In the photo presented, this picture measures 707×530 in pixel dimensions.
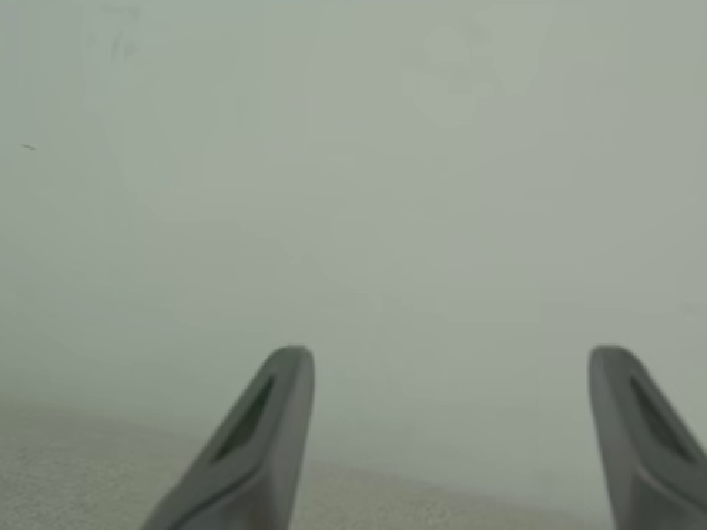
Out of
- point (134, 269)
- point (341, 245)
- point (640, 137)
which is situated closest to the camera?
point (640, 137)

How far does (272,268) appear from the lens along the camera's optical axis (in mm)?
641

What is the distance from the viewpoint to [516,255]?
0.565 metres

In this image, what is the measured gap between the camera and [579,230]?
544 mm

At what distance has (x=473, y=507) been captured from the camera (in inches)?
16.68

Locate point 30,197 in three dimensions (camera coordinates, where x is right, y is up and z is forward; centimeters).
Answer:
(-30.5, 6.3, 70.9)

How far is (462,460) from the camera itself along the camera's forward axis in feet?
2.047

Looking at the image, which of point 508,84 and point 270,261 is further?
point 270,261

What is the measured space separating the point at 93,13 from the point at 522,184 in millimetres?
395

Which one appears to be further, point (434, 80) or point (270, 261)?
point (270, 261)

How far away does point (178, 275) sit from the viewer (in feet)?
2.213

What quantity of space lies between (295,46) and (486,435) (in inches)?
14.54

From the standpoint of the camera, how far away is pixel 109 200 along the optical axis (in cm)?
68.0

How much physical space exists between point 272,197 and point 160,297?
15.6 cm

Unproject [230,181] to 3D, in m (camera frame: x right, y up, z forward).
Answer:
(-0.106, 0.072, 0.634)

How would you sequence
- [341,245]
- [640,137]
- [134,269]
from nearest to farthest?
[640,137]
[341,245]
[134,269]

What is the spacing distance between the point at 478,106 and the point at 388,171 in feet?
0.298

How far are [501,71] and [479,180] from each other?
8.4 cm

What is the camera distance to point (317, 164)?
605mm

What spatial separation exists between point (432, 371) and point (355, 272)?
11.1 centimetres

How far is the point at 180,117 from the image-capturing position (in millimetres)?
636

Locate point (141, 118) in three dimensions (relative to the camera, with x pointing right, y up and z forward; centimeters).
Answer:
(-18.4, 12.7, 65.0)
